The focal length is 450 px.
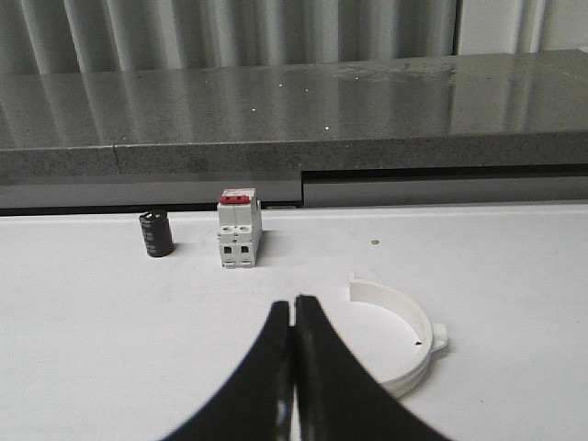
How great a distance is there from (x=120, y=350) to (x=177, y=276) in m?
0.107

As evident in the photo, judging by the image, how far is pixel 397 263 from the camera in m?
0.471

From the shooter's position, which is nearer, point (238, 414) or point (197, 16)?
point (238, 414)

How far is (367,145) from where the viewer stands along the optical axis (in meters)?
0.538

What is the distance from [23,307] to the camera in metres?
0.435

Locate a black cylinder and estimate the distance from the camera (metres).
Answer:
(157, 234), 0.493 metres

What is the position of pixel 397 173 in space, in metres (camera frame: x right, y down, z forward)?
(0.137, -0.047, 0.584)

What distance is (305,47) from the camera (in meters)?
1.058

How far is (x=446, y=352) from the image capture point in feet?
1.170

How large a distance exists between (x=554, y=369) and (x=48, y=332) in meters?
0.413

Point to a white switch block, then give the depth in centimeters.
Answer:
(240, 231), 46.2 centimeters

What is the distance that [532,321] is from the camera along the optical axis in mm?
382

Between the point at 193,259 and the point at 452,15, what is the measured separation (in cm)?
82.8

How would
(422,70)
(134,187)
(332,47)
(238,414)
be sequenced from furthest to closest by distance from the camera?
(332,47), (422,70), (134,187), (238,414)

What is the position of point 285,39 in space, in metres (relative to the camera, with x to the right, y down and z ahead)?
(-0.013, -0.386, 1.032)

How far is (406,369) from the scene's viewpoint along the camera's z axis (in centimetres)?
31.5

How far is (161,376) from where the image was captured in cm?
35.0

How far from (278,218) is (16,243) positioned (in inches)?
12.41

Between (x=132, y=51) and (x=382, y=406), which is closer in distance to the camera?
(x=382, y=406)
